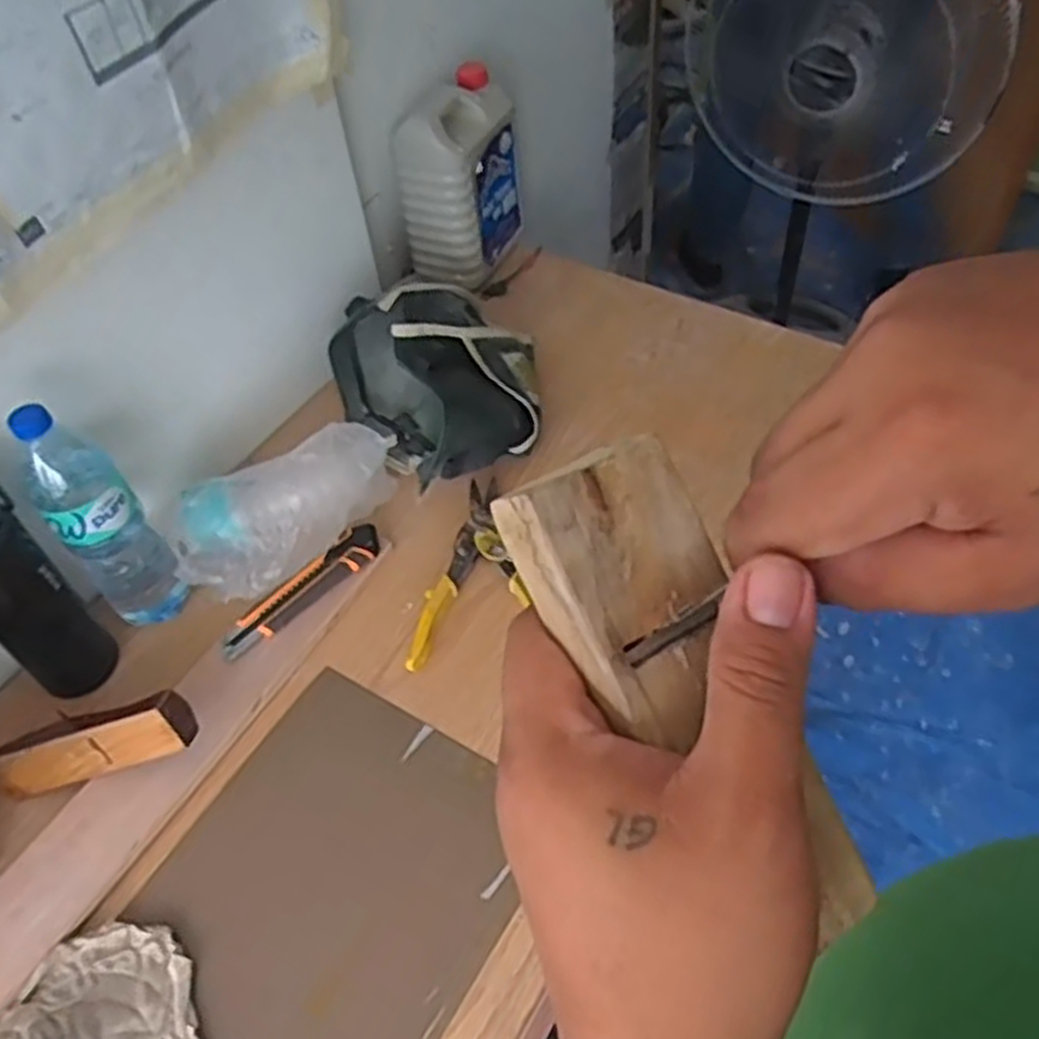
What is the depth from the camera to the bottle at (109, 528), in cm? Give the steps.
Opposite edges: (14, 408), (171, 619)
True size across the line of sight ~ 24.7 cm
Size in the image = sqrt((171 - 14)**2 + (619 - 408)**2) = 263 px
Focal length ~ 880 px
Distance from the camera = focal length * true size / size in the image = 880 * 24.7 / 263 = 82.6 cm
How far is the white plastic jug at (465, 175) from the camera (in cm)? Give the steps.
Opposite edges: (459, 66), (479, 286)
True size across the line of sight ~ 29.5 cm
Size in the image = sqrt((479 - 459)**2 + (286 - 66)**2) = 221 px
Distance from the camera = focal length * true size / size in the image = 880 * 29.5 / 221 = 117.5 cm
